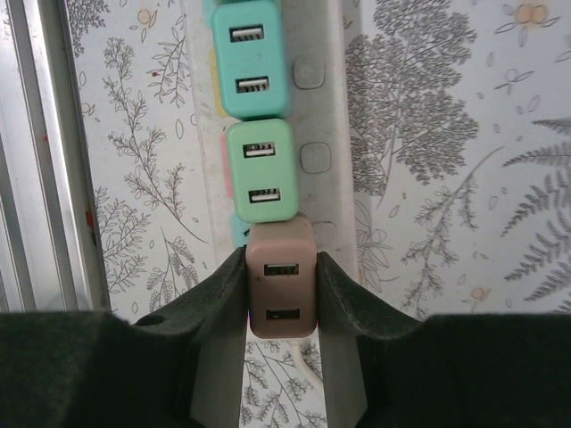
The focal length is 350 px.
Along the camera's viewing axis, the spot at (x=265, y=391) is 244 millimetres out.
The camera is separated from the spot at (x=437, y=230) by 216 millimetres.
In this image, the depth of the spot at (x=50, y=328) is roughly 34 millimetres.
